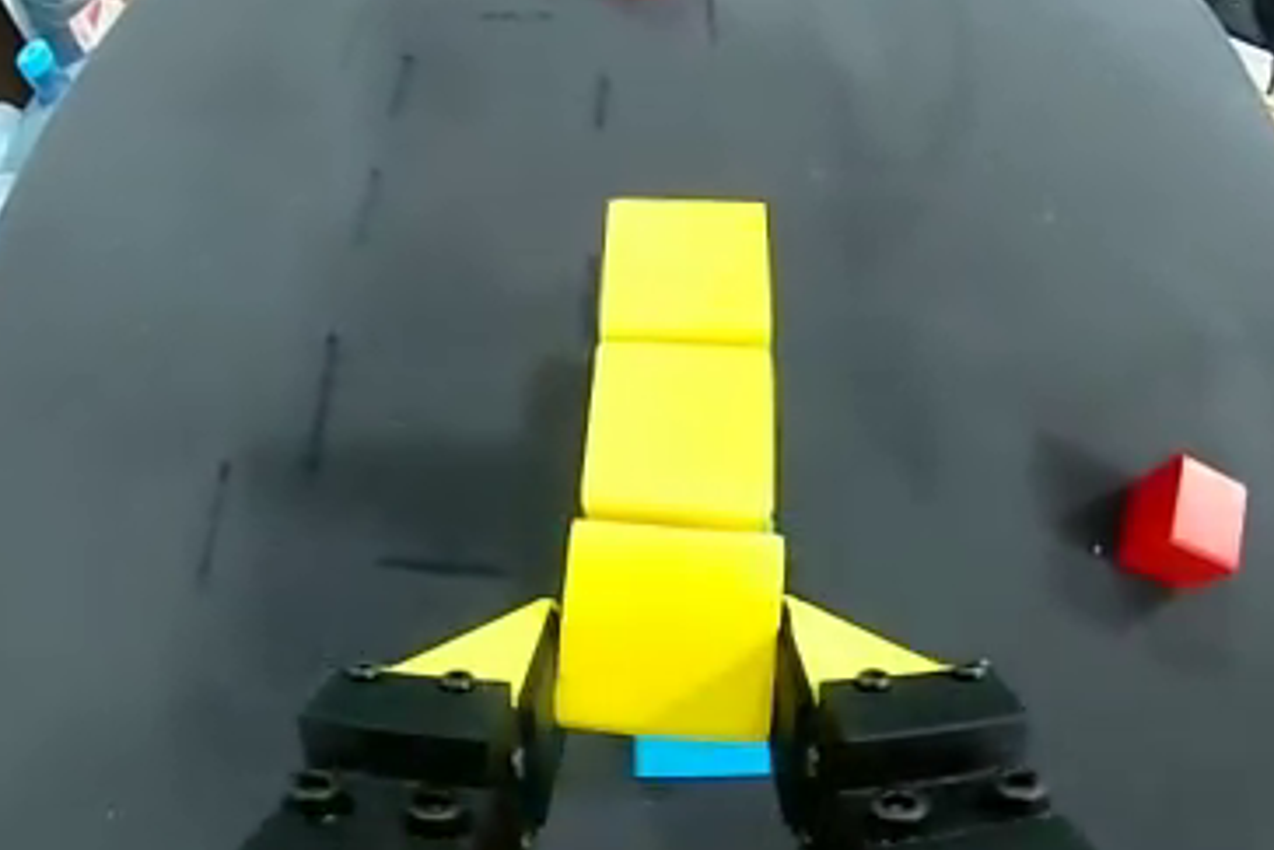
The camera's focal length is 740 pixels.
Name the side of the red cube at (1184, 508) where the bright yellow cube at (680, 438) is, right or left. Left.
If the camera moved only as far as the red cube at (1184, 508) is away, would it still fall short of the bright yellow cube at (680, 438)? No.
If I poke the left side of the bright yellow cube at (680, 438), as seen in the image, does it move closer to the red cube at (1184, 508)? Yes.
